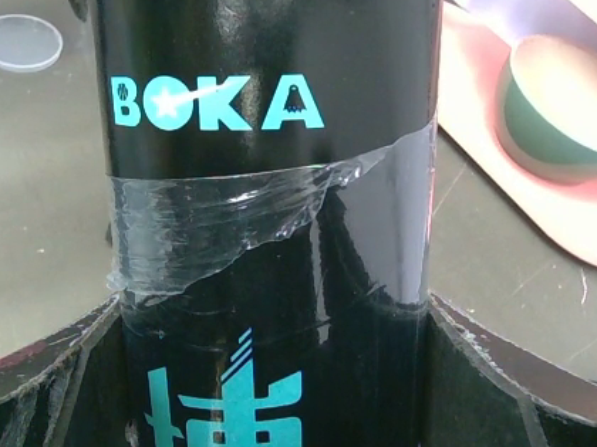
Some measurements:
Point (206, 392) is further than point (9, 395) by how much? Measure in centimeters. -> 2.1 cm
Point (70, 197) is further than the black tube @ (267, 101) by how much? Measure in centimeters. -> 32.2 cm
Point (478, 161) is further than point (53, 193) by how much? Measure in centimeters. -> 14.4 cm
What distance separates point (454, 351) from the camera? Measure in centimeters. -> 10.3 cm
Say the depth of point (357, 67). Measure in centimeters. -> 8.4 cm
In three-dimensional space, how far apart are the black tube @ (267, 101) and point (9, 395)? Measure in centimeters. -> 5.5 cm
